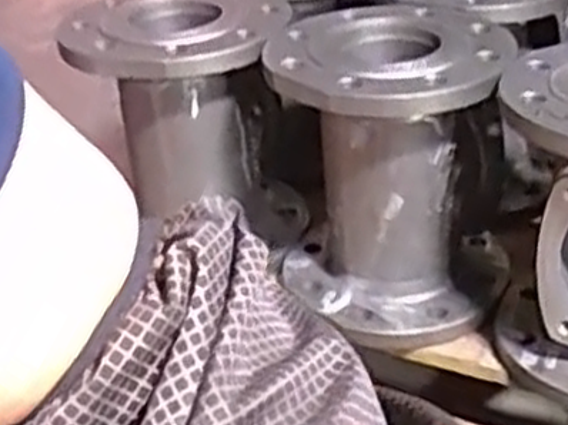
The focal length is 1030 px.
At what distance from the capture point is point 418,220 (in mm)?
821

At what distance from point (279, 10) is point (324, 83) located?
166mm

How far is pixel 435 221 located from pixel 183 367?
0.60 metres

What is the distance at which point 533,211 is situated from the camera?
38.55 inches

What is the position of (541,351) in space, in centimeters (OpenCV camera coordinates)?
(19.5, 10.5, 77.1)

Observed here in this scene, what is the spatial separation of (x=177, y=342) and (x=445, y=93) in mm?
509

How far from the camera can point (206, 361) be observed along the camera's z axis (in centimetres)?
24.3

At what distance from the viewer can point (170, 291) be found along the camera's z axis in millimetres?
246

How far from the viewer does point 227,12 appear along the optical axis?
88.3 centimetres

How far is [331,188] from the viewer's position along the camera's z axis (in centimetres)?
84.4

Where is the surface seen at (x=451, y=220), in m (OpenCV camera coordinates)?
(0.137, 0.007, 0.835)

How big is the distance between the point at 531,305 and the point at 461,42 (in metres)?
0.22

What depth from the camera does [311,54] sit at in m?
0.78

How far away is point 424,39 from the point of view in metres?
0.80

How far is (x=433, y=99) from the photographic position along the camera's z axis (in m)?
0.73

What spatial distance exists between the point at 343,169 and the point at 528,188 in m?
0.26

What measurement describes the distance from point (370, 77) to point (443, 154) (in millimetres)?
96

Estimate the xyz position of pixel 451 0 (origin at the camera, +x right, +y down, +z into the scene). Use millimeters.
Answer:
(143, -181, 865)
